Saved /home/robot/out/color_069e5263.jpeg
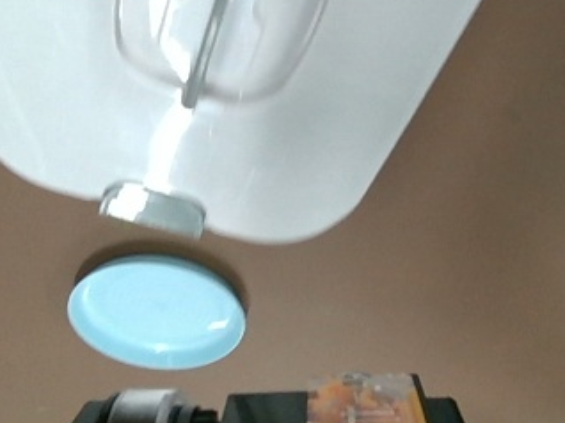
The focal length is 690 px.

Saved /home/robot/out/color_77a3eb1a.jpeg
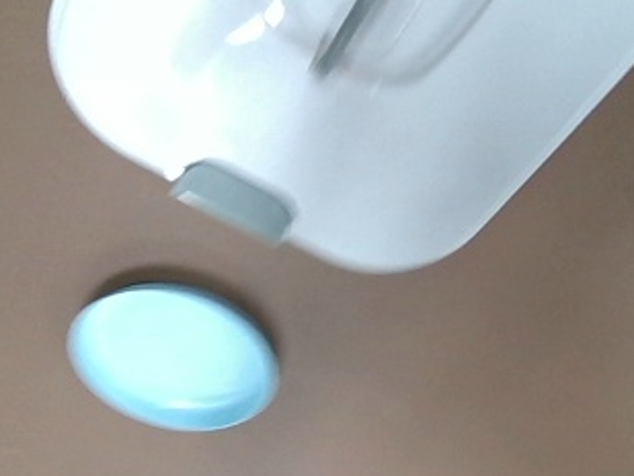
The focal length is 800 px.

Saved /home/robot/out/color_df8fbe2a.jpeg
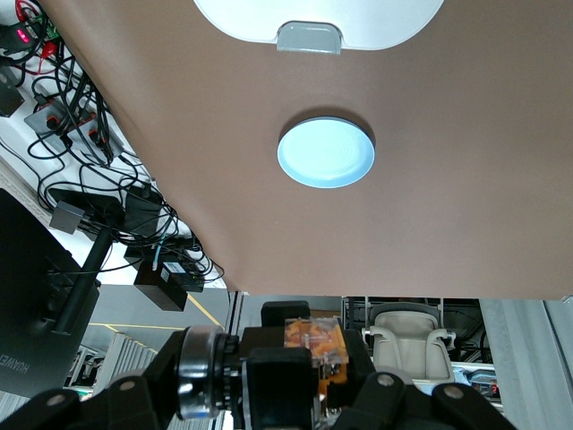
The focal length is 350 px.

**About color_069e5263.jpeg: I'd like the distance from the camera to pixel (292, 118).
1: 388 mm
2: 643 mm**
1

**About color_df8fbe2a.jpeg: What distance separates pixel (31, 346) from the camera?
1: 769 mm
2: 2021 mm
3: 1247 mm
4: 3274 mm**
1

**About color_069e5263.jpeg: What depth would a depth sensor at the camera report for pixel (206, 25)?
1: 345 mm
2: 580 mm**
1

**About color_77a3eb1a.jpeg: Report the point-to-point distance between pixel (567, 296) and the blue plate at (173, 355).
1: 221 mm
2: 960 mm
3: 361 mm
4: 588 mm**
3

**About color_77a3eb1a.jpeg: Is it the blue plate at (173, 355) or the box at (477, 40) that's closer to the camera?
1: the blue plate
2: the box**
2

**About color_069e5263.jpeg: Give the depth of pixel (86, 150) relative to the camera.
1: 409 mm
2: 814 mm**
1

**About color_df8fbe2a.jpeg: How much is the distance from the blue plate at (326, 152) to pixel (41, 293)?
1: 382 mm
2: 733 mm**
2

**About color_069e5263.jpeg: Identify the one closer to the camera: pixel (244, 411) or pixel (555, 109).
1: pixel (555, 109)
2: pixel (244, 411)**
2

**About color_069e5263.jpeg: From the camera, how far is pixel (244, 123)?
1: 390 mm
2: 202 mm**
1

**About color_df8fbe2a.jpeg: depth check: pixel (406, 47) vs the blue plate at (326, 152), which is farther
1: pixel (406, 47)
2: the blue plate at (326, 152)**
2

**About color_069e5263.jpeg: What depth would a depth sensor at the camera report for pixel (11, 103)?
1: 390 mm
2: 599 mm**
1

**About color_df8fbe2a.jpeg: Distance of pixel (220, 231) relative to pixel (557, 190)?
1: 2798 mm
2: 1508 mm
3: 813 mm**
3

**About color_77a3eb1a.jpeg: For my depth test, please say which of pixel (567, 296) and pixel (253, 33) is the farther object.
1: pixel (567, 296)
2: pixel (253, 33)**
1

